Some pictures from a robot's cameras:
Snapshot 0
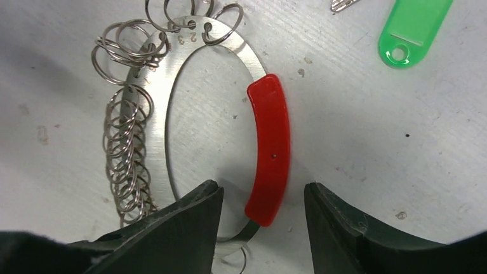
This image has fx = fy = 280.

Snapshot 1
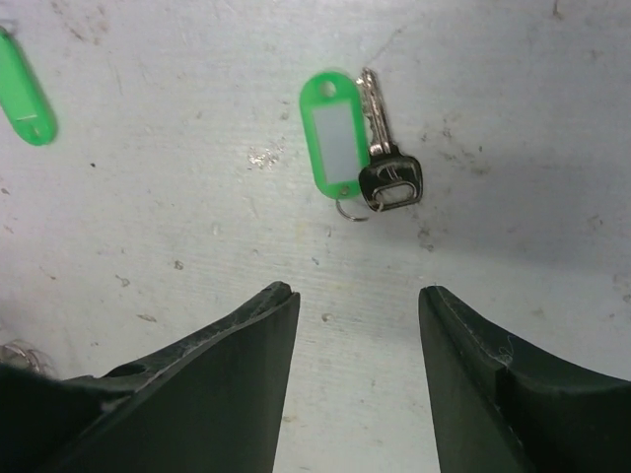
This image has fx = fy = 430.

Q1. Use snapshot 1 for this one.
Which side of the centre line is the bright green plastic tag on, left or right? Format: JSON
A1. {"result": "left"}

